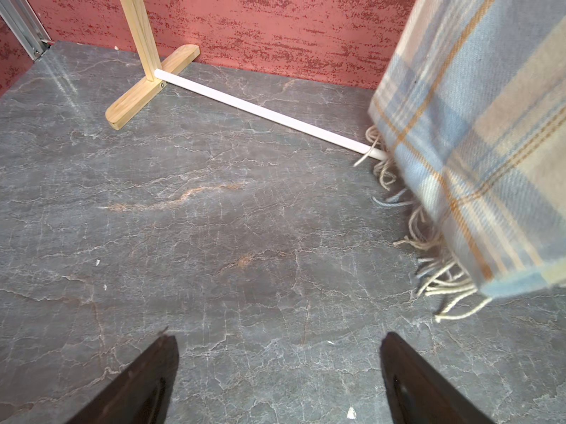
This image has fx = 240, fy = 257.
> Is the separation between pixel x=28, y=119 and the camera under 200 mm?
No
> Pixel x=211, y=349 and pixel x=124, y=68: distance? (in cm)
45.0
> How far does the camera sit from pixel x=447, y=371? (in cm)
24.6
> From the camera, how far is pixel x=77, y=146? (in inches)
12.4
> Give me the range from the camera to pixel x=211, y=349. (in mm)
227
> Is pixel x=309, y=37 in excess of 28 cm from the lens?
Yes
